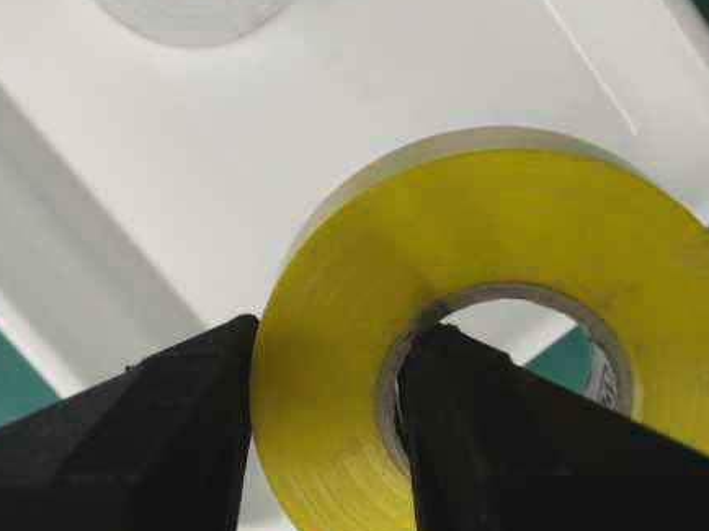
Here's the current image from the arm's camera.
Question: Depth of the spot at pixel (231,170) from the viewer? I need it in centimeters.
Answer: 35.6 cm

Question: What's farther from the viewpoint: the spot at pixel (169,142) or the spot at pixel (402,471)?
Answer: the spot at pixel (169,142)

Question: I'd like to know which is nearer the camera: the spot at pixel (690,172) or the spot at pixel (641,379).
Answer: the spot at pixel (641,379)

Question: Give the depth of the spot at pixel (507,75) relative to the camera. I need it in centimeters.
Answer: 35.8 cm

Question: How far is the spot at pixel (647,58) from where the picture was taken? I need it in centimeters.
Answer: 33.7 cm

